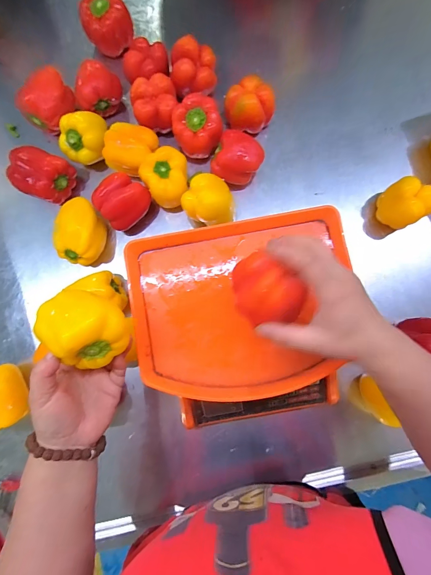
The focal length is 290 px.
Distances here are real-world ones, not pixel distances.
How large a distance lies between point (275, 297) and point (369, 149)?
433 millimetres

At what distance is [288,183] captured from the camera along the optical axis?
20.82 inches

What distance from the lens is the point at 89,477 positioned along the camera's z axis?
1.026 ft

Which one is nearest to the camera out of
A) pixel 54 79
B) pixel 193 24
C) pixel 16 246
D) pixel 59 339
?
pixel 59 339

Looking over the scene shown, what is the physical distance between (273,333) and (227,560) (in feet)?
0.572

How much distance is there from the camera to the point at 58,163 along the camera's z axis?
1.559ft

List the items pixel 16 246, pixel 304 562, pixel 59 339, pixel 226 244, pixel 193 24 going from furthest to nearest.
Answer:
pixel 193 24 → pixel 16 246 → pixel 226 244 → pixel 59 339 → pixel 304 562

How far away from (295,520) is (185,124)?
52.3 centimetres

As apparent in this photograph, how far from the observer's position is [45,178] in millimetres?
472

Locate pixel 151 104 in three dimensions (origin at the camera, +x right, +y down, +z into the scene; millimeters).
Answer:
(-106, -304, 488)

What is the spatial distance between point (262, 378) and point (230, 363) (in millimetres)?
45

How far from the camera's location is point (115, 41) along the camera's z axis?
53.4cm

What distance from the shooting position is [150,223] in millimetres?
546

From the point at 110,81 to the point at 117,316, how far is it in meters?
0.445

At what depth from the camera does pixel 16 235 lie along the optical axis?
0.535 metres

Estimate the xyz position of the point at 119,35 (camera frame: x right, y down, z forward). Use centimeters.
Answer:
(-17.4, -45.6, 53.3)

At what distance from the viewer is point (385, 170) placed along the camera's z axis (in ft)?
1.753

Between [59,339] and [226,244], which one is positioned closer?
[59,339]

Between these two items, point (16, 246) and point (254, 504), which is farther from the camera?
point (16, 246)

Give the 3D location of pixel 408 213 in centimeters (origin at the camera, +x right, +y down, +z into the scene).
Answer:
(30.7, -11.8, 46.7)

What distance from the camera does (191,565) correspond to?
0.212 metres

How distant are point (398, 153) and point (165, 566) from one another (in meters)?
0.676

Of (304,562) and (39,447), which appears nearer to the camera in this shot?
(304,562)
